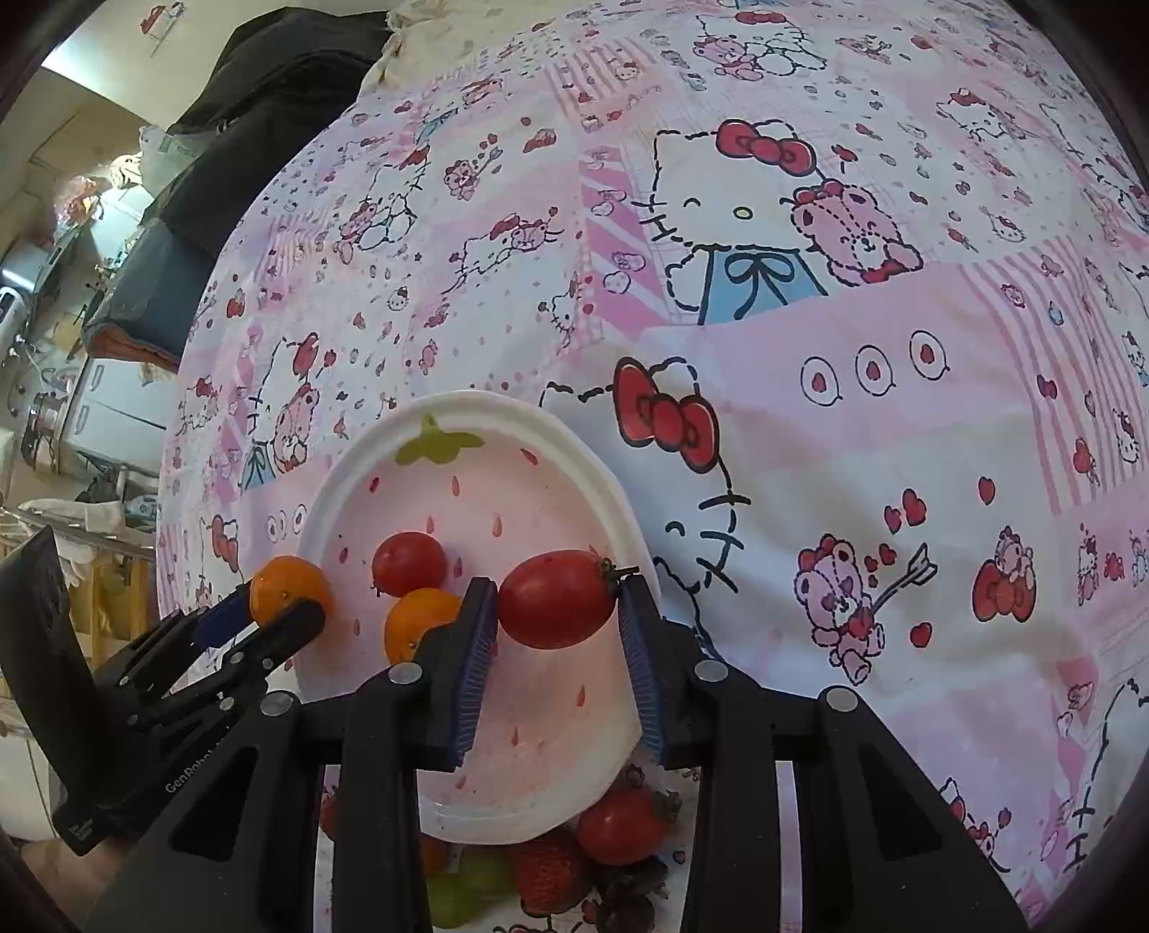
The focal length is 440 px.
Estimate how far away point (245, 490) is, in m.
0.267
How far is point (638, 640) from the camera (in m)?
0.091
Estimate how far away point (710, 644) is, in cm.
13.7
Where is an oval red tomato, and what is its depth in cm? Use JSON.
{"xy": [557, 600], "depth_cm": 11.5}
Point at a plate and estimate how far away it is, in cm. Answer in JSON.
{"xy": [611, 496], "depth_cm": 14.7}
